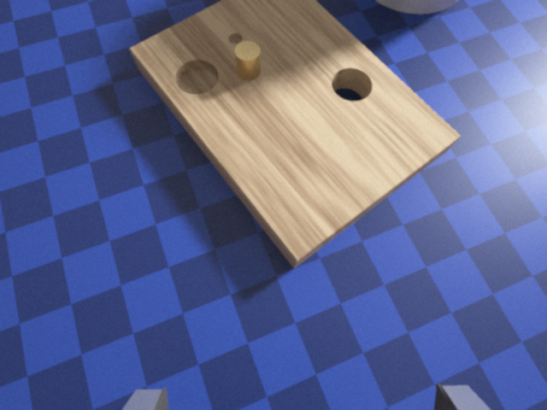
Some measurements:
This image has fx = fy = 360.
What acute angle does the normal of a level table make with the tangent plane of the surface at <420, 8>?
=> Approximately 11 degrees
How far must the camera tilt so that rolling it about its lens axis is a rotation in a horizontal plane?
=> Approximately 21 degrees
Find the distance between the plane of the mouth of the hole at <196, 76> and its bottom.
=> Approximately 0.8 centimetres
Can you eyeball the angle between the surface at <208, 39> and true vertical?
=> Approximately 90 degrees
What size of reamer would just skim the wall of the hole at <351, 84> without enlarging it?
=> Approximately 2.1 centimetres
